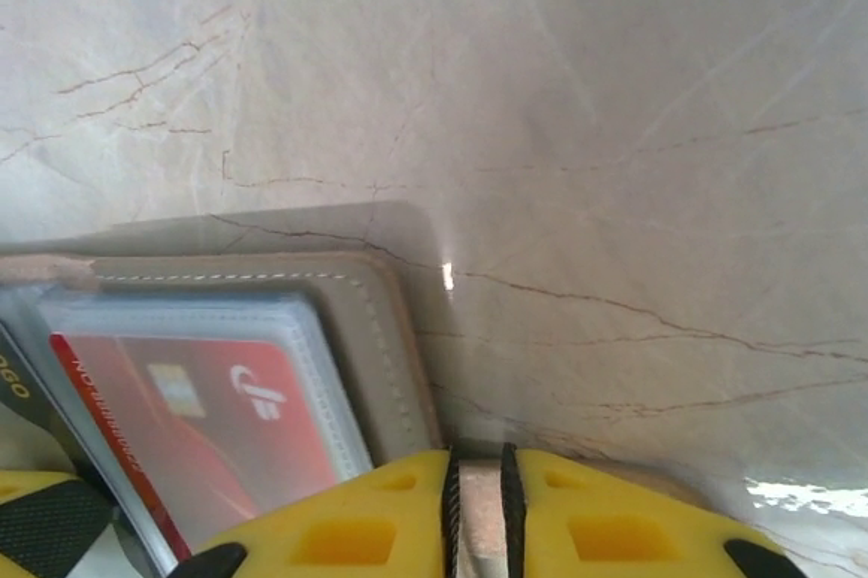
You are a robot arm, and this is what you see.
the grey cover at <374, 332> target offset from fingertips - 1.6 cm left; 2.5 cm up; 0.5 cm forward.
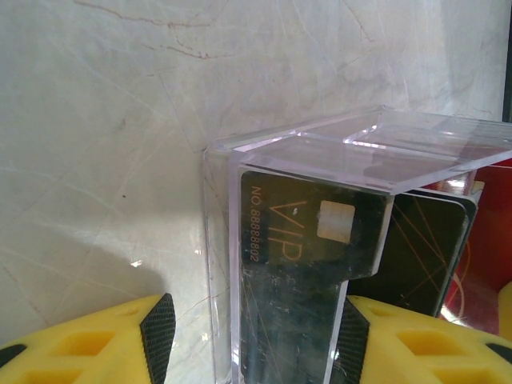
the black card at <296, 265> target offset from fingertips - 1.2 cm right; 1.5 cm up; 0.3 cm forward.
